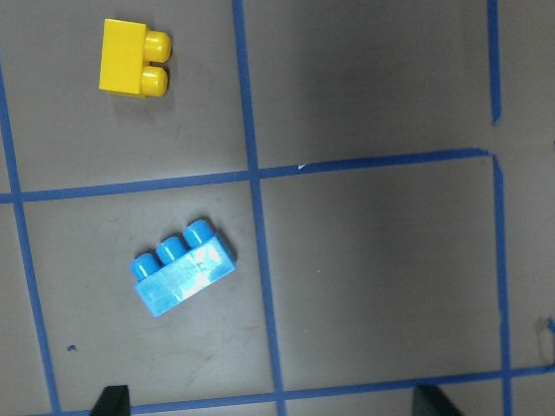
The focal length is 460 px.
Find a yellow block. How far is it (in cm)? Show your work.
Pixel: (130, 46)
Endpoints: (132, 94), (138, 23)
Size in pixels = sqrt((138 - 132)**2 + (94 - 23)**2) = 71 px
True size ~ 6.2 cm
Distance from the camera = focal length * true size / size in pixels = 460 * 6.2 / 71 = 40.2 cm
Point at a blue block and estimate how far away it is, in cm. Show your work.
Pixel: (190, 265)
Endpoints: (138, 292), (221, 242)
Size in pixels = sqrt((221 - 138)**2 + (292 - 242)**2) = 97 px
True size ~ 9.5 cm
Distance from the camera = focal length * true size / size in pixels = 460 * 9.5 / 97 = 45.1 cm
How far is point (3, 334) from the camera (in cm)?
49.0
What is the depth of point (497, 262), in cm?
47.1
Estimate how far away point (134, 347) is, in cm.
48.9
